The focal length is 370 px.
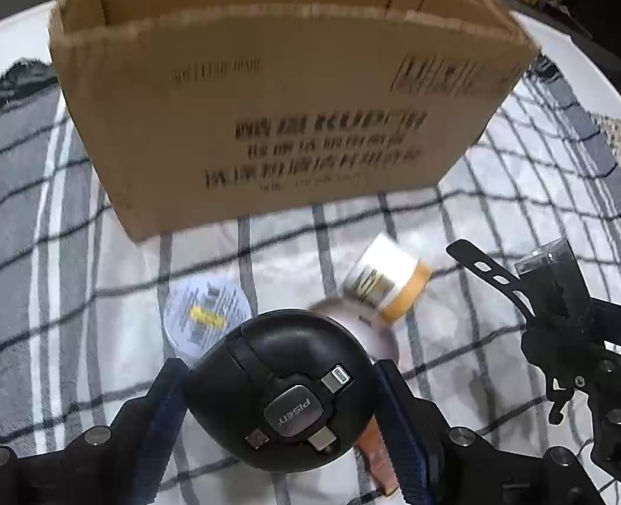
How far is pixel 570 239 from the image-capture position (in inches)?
11.84

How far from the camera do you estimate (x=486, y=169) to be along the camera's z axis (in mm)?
308

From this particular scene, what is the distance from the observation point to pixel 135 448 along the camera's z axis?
0.066 m

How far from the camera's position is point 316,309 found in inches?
7.82

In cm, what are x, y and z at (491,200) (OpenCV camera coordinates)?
(16.1, -4.8, 29.3)

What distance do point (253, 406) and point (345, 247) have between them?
160 millimetres

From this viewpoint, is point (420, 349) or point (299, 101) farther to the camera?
point (420, 349)

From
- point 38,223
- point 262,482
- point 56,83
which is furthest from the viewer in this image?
point 56,83

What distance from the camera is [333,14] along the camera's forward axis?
4.27 inches

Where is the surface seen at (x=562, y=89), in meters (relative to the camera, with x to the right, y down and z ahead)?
(0.408, -0.265, 0.437)

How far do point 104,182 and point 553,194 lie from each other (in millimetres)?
395

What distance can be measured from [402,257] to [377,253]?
1.6 centimetres

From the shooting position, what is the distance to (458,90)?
0.166m

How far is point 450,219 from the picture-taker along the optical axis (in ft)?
0.893

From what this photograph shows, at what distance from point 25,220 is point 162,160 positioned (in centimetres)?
14.8

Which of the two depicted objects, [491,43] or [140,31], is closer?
[140,31]

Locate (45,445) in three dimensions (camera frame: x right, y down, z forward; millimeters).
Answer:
(-156, 113, 151)

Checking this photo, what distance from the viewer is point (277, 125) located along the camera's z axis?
0.516 feet

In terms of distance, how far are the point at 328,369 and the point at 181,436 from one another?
127mm

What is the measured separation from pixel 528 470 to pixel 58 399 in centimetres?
22.8

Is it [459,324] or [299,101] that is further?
[459,324]

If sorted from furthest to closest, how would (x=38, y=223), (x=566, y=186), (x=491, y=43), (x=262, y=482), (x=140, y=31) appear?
(x=566, y=186) → (x=38, y=223) → (x=262, y=482) → (x=491, y=43) → (x=140, y=31)

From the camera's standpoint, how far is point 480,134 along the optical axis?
0.215 meters
